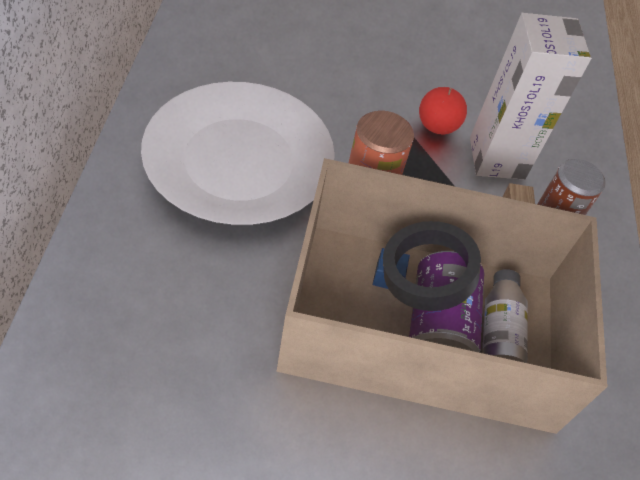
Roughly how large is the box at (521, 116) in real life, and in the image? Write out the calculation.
Real span ≈ 21.7 cm
Endpoints: (497, 177), (563, 17)
Span in the image = √((563 − 497)² + (177 − 17)²) = 173 px
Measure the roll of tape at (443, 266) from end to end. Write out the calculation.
Real span ≈ 9.8 cm
Endpoints: (383, 266), (479, 266)
Span in the image = 479 − 383 = 96 px
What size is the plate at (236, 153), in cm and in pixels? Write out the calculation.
Real span ≈ 23.9 cm
Endpoints: (141, 153), (333, 153)
Span in the image = 333 − 141 = 192 px
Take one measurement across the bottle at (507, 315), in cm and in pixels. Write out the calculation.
Real span ≈ 4.5 cm
Endpoints: (484, 314), (527, 316)
Span in the image = √((527 − 484)² + (316 − 314)²) = 43 px
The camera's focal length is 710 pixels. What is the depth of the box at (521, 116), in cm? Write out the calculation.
Distance from the camera = focal length × real span ÷ span in the image = 710 × 21.7 ÷ 173 = 89.1 cm
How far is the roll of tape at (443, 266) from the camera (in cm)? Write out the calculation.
Distance from the camera = focal length × real span ÷ span in the image = 710 × 9.8 ÷ 96 = 72.5 cm
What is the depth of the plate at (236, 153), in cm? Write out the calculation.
Distance from the camera = focal length × real span ÷ span in the image = 710 × 23.9 ÷ 192 = 88.4 cm
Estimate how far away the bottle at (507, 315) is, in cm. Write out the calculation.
Distance from the camera = focal length × real span ÷ span in the image = 710 × 4.5 ÷ 43 = 74.3 cm
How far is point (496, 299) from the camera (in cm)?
77.7
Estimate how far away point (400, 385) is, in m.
0.717
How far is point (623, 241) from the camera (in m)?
0.904
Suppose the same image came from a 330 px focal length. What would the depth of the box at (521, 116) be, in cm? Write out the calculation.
Distance from the camera = focal length × real span ÷ span in the image = 330 × 21.7 ÷ 173 = 41.4 cm
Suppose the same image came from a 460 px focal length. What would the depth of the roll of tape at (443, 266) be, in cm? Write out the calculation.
Distance from the camera = focal length × real span ÷ span in the image = 460 × 9.8 ÷ 96 = 47.0 cm
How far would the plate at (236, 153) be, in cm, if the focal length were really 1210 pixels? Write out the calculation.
Distance from the camera = focal length × real span ÷ span in the image = 1210 × 23.9 ÷ 192 = 150.6 cm
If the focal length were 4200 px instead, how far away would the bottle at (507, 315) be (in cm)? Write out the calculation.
Distance from the camera = focal length × real span ÷ span in the image = 4200 × 4.5 ÷ 43 = 439.5 cm
